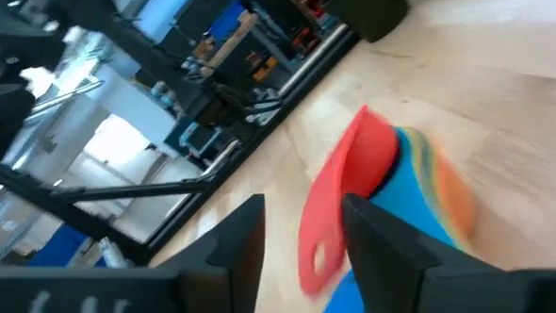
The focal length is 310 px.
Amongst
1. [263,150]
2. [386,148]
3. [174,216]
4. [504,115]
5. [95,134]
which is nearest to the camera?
[386,148]

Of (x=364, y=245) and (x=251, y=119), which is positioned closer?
(x=364, y=245)

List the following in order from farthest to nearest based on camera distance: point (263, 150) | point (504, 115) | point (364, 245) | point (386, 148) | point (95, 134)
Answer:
point (95, 134), point (263, 150), point (504, 115), point (386, 148), point (364, 245)

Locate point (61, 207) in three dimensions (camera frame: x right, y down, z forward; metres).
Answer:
(-0.424, 0.101, 0.583)

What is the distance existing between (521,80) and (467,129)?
0.05m

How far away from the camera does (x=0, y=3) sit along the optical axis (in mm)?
211

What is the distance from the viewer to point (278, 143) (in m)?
0.52

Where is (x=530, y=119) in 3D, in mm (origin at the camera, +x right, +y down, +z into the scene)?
(161, -24, 195)

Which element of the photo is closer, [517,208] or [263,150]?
[517,208]

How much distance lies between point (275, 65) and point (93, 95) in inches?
102.62

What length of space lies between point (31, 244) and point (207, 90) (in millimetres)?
3854

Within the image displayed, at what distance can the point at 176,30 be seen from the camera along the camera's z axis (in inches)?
136.76

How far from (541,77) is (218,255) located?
0.828 ft

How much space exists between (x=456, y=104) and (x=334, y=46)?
347 millimetres

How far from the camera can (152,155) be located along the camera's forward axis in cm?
427.4

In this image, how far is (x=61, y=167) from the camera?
166.44 inches

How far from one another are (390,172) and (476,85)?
15.7cm

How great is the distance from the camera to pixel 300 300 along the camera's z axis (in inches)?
9.80

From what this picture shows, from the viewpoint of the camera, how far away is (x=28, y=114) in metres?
0.19

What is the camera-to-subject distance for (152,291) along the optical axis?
0.04 metres

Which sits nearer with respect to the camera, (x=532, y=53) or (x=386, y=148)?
(x=386, y=148)

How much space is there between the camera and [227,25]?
2590 mm

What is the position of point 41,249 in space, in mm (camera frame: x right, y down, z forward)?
(-2340, 919, 2943)
